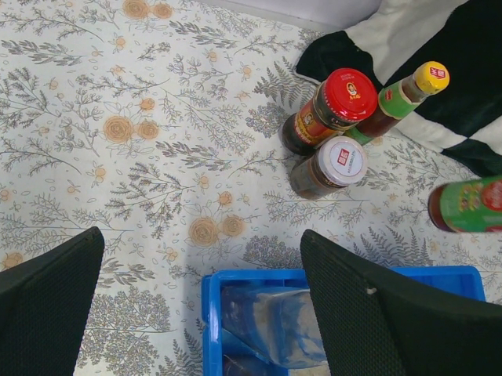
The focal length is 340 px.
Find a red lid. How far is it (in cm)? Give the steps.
Location: (351, 93)
Endpoints: (330, 75), (370, 114)
Size in the image = sqrt((370 - 330)^2 + (114 - 75)^2) = 56 px
Real size ≈ 6.5 cm
Depth = focal length * real size / size in the image = 340 * 6.5 / 56 = 39.5 cm
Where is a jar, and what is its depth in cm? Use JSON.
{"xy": [334, 168], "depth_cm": 40.2}
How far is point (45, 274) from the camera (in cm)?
9.4
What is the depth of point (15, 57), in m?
0.457
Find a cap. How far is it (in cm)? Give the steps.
Location: (431, 77)
Endpoints: (418, 86), (446, 68)
Size in the image = sqrt((446 - 418)^2 + (86 - 68)^2) = 33 px
Real size ≈ 3.4 cm
Depth = focal length * real size / size in the image = 340 * 3.4 / 33 = 35.0 cm
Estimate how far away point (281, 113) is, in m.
0.518
